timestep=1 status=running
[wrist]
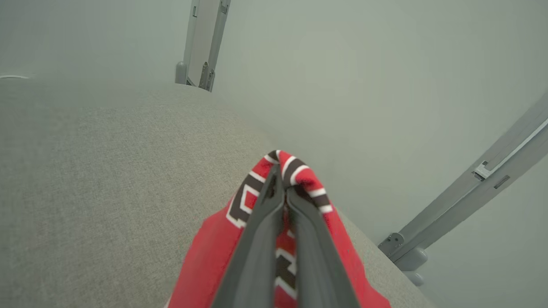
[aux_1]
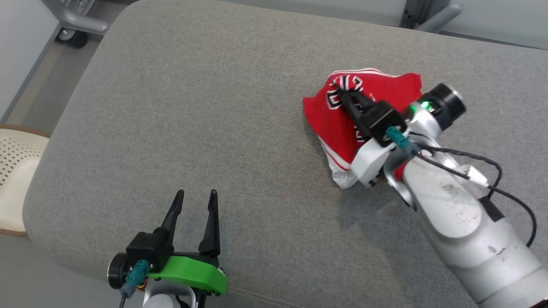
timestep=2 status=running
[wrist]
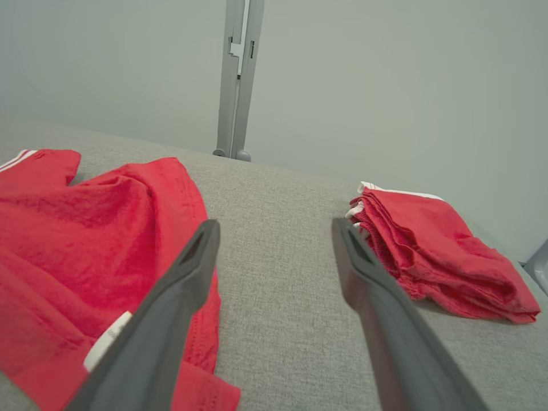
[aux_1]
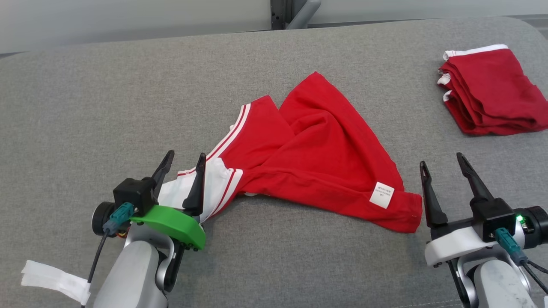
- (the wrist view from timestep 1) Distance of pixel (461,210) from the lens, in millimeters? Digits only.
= 476
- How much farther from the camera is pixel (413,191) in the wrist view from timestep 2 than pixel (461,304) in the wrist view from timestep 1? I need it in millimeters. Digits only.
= 287
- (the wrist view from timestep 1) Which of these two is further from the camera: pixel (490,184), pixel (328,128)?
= pixel (328,128)
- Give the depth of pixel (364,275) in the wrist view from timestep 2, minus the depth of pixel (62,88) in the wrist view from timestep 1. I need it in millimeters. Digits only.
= -256
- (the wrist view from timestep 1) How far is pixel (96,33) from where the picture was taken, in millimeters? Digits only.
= 666
